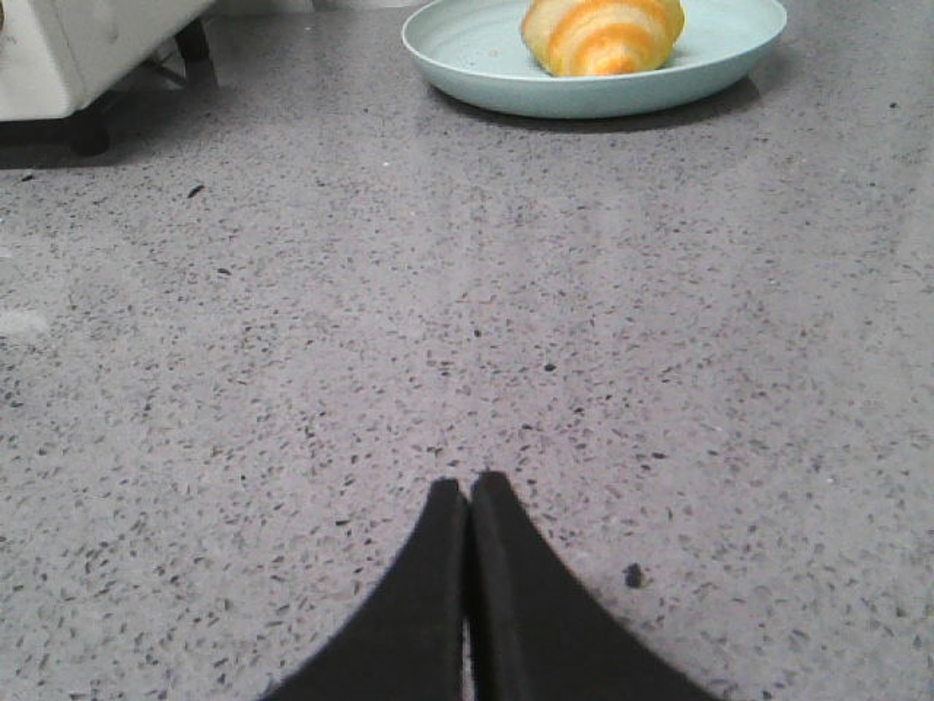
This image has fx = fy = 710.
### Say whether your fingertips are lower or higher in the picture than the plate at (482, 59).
The fingertips are lower in the picture.

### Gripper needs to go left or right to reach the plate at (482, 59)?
I'd say right.

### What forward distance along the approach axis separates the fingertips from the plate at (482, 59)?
Roughly 35.8cm ahead of the tips.

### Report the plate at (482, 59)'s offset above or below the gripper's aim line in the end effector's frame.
Move 7.5cm up.

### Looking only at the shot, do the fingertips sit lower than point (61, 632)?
No.

